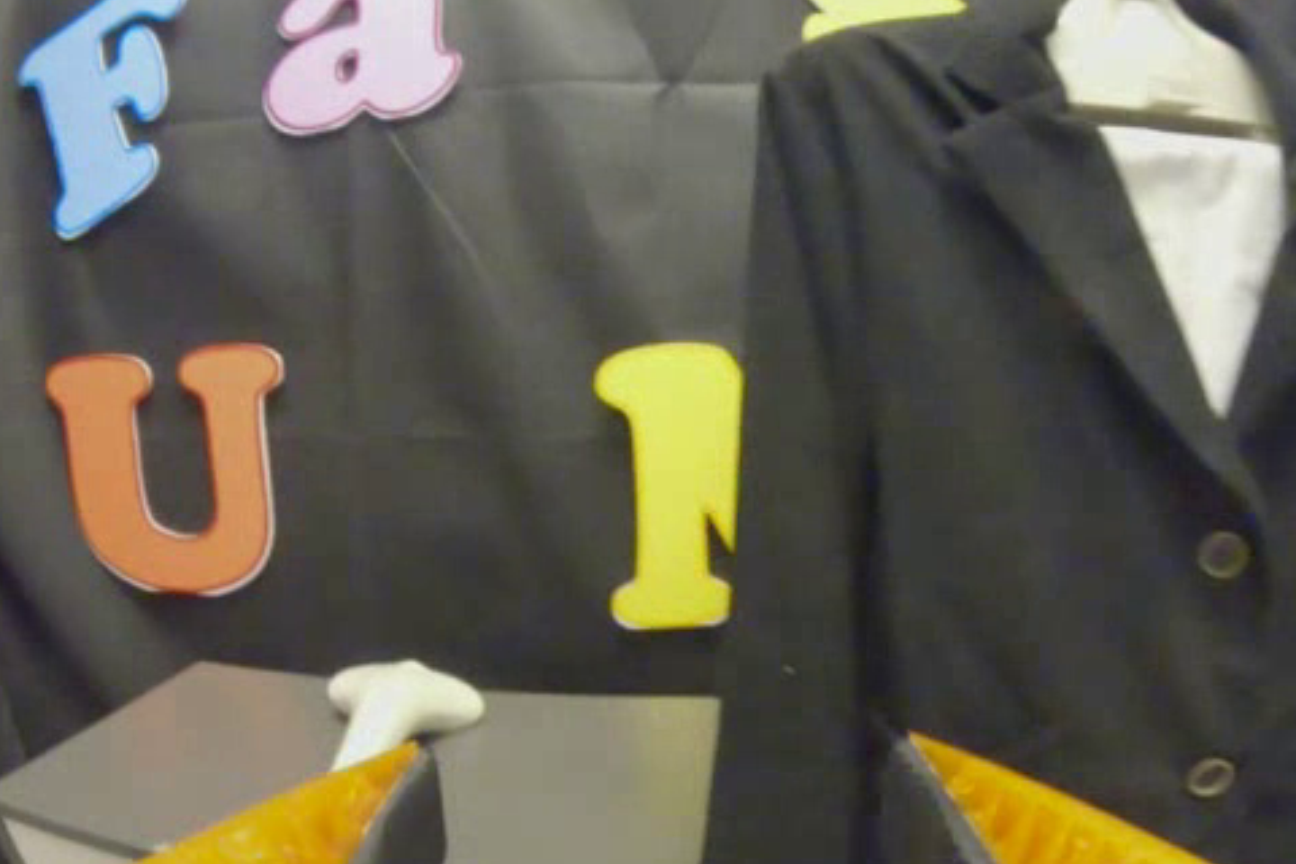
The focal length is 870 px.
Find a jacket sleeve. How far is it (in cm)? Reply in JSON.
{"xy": [789, 760], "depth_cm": 32.7}
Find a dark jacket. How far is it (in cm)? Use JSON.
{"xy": [1100, 584], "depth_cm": 33.6}
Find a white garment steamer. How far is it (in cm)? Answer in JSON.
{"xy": [403, 697], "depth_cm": 52.8}
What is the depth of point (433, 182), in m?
0.797
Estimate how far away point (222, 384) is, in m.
0.810
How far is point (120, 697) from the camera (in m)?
0.807
